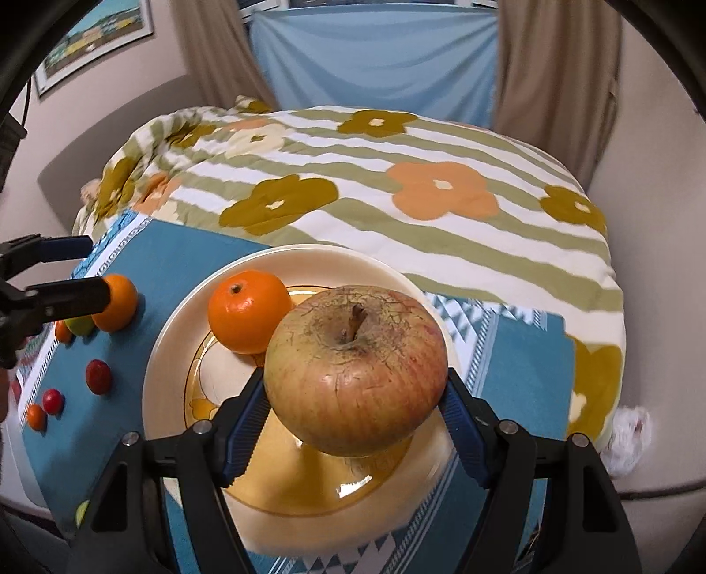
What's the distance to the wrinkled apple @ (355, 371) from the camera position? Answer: 7.8 centimeters.
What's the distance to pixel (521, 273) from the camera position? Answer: 42.6 centimeters.
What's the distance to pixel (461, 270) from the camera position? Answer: 44.9 centimeters.
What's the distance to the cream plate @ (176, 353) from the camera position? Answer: 16.3 centimeters.
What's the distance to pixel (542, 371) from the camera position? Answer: 15.2 centimeters.
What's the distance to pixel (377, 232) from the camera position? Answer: 52.6 centimeters.
